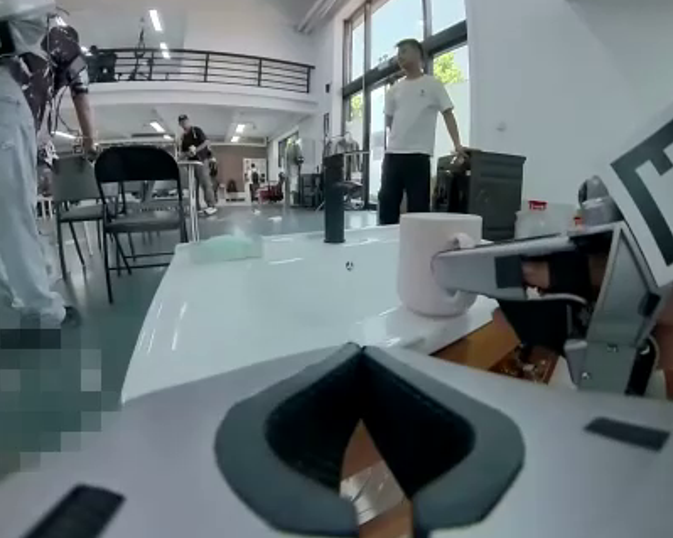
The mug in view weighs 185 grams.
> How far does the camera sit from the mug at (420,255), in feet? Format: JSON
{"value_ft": 0.7}
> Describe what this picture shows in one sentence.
A robot's gripper holds a light-coloured mug over a white sink with a black faucet, while people stand in a large room with folding chairs and tall windows behind it.
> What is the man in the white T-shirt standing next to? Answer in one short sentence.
He is standing next to a dark cabinet.
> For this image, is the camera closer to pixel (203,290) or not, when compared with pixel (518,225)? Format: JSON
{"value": true}
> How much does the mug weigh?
185 grams
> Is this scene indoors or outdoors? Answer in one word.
Indoors
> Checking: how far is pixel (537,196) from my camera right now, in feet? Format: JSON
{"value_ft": 5.8}
